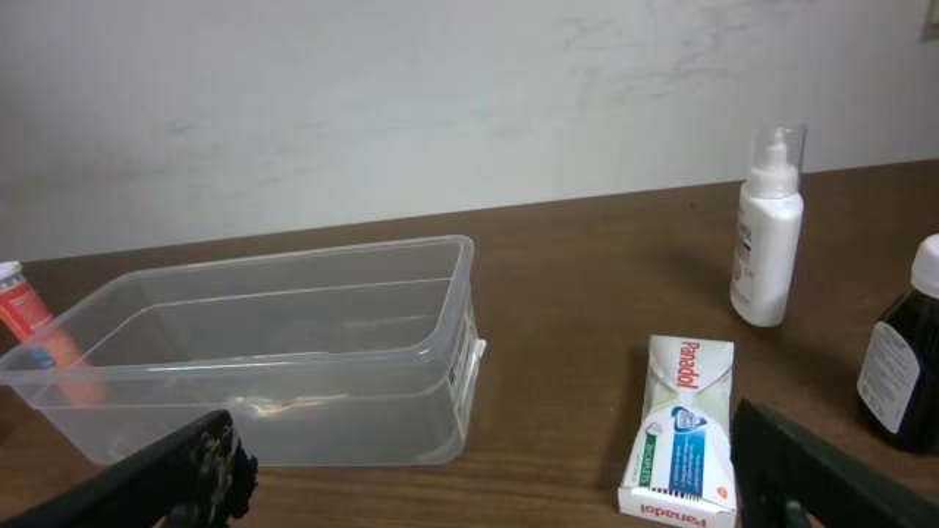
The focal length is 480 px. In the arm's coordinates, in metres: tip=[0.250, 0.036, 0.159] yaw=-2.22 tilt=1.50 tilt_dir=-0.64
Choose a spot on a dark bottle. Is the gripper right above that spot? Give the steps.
Dark bottle: pixel (898, 383)
Spot straight below the gripper: below the picture
Offset right in the picture ≈ 0.195 m
Offset up in the picture ≈ 0.113 m
Picture right, in the arm's axes = (cos(yaw), sin(yaw)) = (cos(-2.22), sin(-2.22)) = (-0.605, -0.797)
Picture up, in the arm's axes = (-sin(yaw), cos(yaw)) = (0.797, -0.605)
Move = offset right * picture right + offset up * picture up = 0.195 * (-0.605, -0.797) + 0.113 * (0.797, -0.605) = (-0.028, -0.224) m
Goal = tip + move = (0.250, 0.036) + (-0.028, -0.224) = (0.222, -0.188) m
Length of the move = sqrt((-0.028)^2 + (-0.224)^2) = 0.226 m
Lined up (within 0.02 m)? 0.226 >= 0.02, so no
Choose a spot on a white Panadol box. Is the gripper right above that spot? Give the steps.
White Panadol box: pixel (677, 489)
Spot straight below the gripper: below the picture
Offset right in the picture ≈ 0.074 m
Offset up in the picture ≈ 0.076 m
Picture right, in the arm's axes = (cos(yaw), sin(yaw)) = (cos(-2.22), sin(-2.22)) = (-0.605, -0.797)
Picture up, in the arm's axes = (-sin(yaw), cos(yaw)) = (0.797, -0.605)
Move = offset right * picture right + offset up * picture up = 0.074 * (-0.605, -0.797) + 0.076 * (0.797, -0.605) = (0.016, -0.105) m
Goal = tip + move = (0.250, 0.036) + (0.016, -0.105) = (0.266, -0.069) m
Length of the move = sqrt(0.016^2 + (-0.105)^2) = 0.106 m
Lined up (within 0.02 m)? 0.106 >= 0.02, so no
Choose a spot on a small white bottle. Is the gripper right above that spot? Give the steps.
Small white bottle: pixel (771, 200)
Spot straight below the gripper: below the picture
Offset right in the picture ≈ 0.185 m
Offset up in the picture ≈ 0.221 m
Picture right, in the arm's axes = (cos(yaw), sin(yaw)) = (cos(-2.22), sin(-2.22)) = (-0.605, -0.797)
Picture up, in the arm's axes = (-sin(yaw), cos(yaw)) = (0.797, -0.605)
Move = offset right * picture right + offset up * picture up = 0.185 * (-0.605, -0.797) + 0.221 * (0.797, -0.605) = (0.064, -0.281) m
Goal = tip + move = (0.250, 0.036) + (0.064, -0.281) = (0.314, -0.245) m
Length of the move = sqrt(0.064^2 + (-0.281)^2) = 0.288 m
Lined up (within 0.02 m)? 0.288 >= 0.02, so no
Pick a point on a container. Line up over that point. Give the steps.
Container: pixel (317, 339)
Spot straight below the gripper: below the picture
Offset right in the picture ≈ -0.160 m
Offset up in the picture ≈ 0.259 m
Picture right, in the arm's axes = (cos(yaw), sin(yaw)) = (cos(-2.22), sin(-2.22)) = (-0.605, -0.797)
Picture up, in the arm's axes = (-sin(yaw), cos(yaw)) = (0.797, -0.605)
Move = offset right * picture right + offset up * picture up = -0.160 * (-0.605, -0.797) + 0.259 * (0.797, -0.605) = (0.303, -0.029) m
Goal = tip + move = (0.250, 0.036) + (0.303, -0.029) = (0.553, 0.007) m
Length of the move = sqrt(0.303^2 + (-0.029)^2) = 0.304 m
Lined up already (within 0.02 m)? 0.304 >= 0.02, so no
